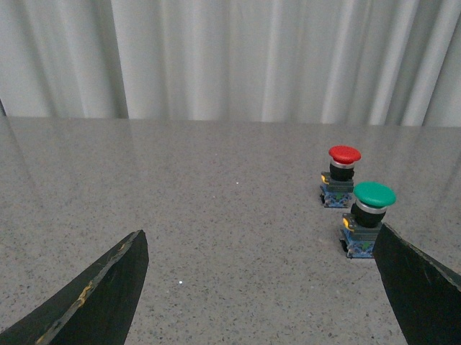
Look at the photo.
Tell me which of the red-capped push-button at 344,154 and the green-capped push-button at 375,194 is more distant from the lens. the red-capped push-button
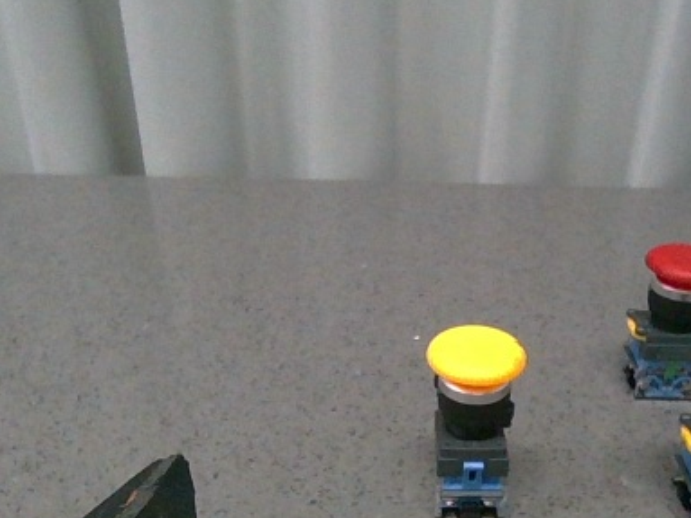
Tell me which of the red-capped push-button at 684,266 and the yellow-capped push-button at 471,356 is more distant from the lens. the red-capped push-button
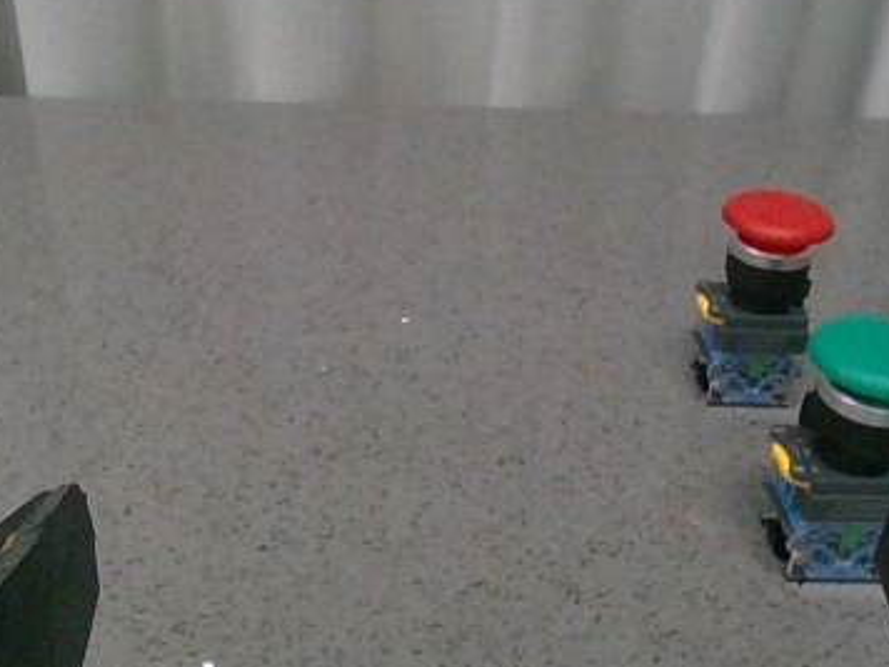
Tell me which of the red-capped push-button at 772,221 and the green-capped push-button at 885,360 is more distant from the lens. the red-capped push-button
